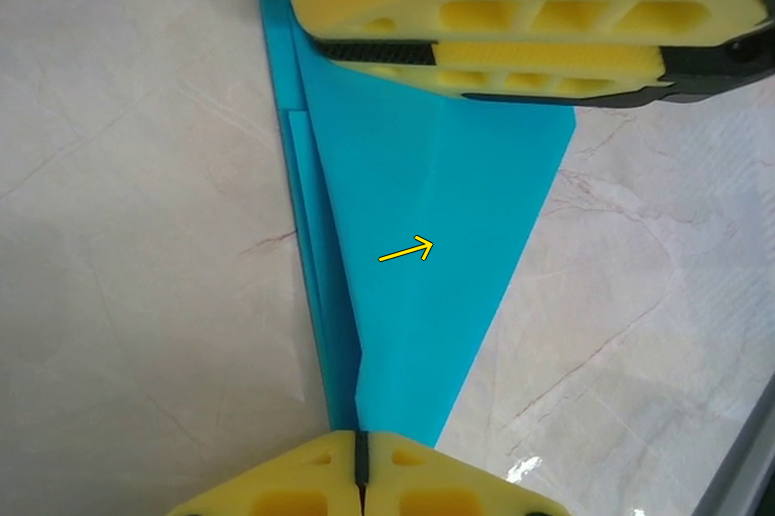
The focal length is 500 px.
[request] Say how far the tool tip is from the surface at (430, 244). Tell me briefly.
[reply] I'd put it at 4.7cm.
